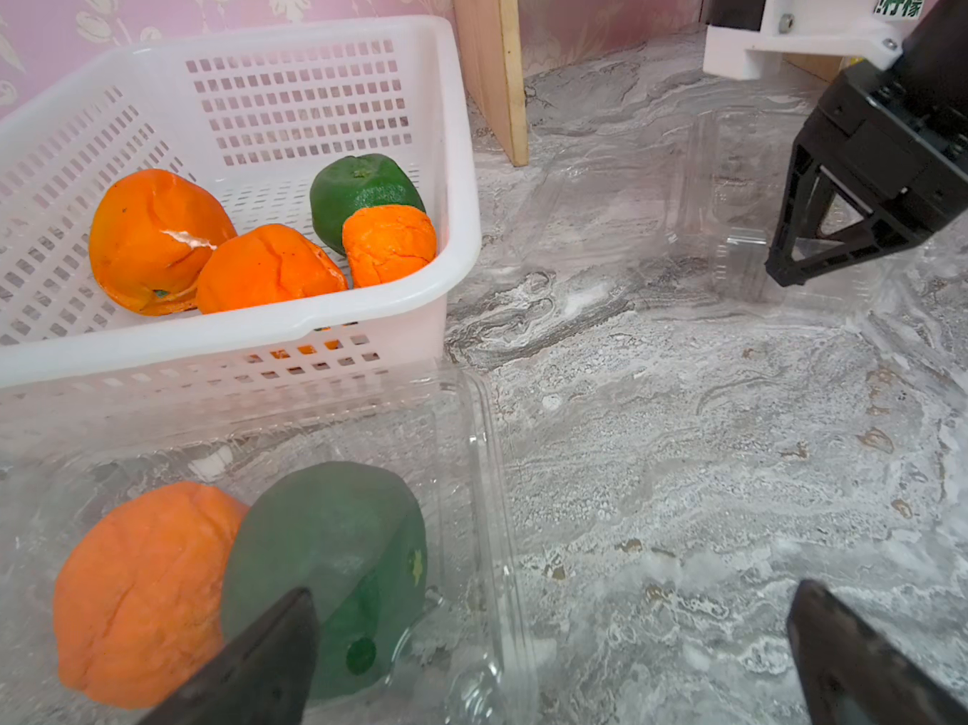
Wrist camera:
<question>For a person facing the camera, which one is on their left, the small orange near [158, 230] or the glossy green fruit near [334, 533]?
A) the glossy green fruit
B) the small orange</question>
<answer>A</answer>
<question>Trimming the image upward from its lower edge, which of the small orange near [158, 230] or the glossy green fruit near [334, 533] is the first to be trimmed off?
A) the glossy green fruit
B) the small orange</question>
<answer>A</answer>
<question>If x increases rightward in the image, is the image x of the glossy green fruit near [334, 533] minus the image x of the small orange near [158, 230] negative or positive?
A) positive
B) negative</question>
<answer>A</answer>
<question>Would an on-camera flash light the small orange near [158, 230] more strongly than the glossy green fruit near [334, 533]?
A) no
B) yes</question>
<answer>A</answer>
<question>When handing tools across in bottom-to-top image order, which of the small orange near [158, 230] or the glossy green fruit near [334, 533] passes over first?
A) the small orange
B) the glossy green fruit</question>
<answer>B</answer>
